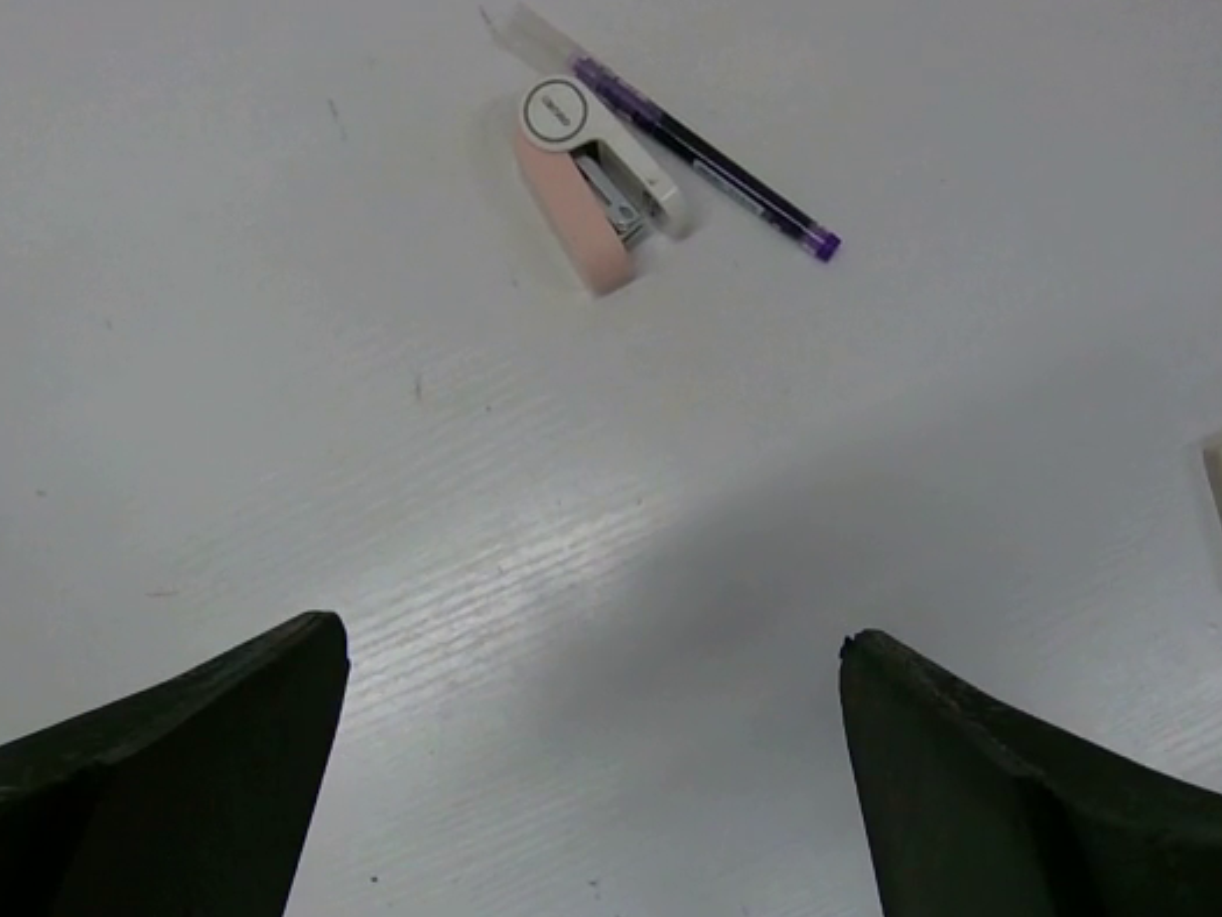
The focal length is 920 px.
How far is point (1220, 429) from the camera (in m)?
0.316
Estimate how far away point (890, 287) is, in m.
0.319
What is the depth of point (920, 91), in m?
0.322
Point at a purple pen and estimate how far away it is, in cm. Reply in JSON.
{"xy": [527, 33], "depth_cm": 32.5}
